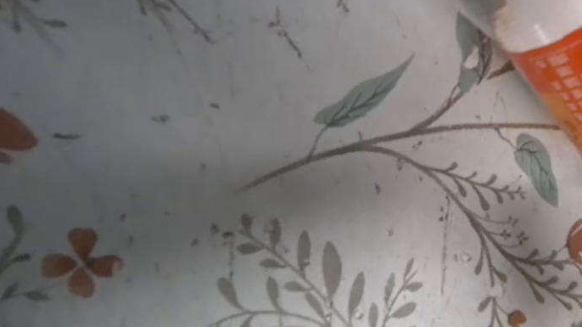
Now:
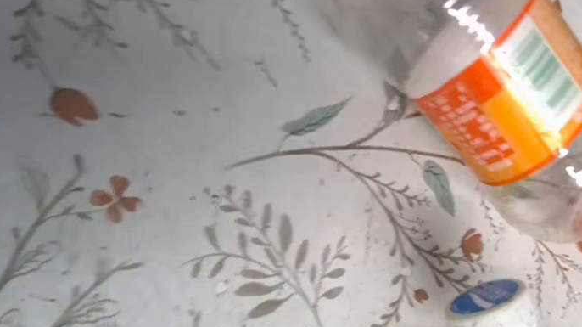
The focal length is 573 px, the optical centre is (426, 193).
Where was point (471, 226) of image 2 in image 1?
[579, 215]
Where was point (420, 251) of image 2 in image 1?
[514, 262]
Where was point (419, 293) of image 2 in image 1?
[514, 316]
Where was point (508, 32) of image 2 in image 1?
out of view
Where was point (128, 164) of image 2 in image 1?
[92, 208]
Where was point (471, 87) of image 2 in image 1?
out of view
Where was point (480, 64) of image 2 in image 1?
out of view
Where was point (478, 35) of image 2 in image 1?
out of view
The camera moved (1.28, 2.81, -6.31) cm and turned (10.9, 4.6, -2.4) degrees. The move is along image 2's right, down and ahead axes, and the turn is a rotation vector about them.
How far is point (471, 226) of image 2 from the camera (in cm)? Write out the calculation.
Same point in image 1: (579, 215)
Lens distortion: small
With the camera's turn undone = (579, 215) rotated by (-10.9, -4.6, 2.4) degrees = (531, 330)
Parallax in y = 330 - 226 = 104 px
Pixels from centre = 330 - 193 = 137 px
Depth = (focal length · move down - pixels from centre · move ahead) / parallax = (573 · 2.81 - 137 · (-6.31)) / 104 = (1610.13 - (-864.47)) / 104 = 2474.6 / 104 = 23.8 cm
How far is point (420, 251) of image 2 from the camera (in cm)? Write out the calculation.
Same point in image 1: (514, 262)
Lens distortion: small
With the camera's turn undone = (514, 262) rotated by (-10.9, -4.6, 2.4) degrees = (465, 378)
Parallax in y = 378 - 251 = 127 px
Pixels from centre = 378 - 193 = 185 px
Depth = (focal length · move down - pixels from centre · move ahead) / parallax = (573 · 2.81 - 185 · (-6.31)) / 127 = (1610.13 - (-1167.35)) / 127 = 2777.48 / 127 = 21.9 cm
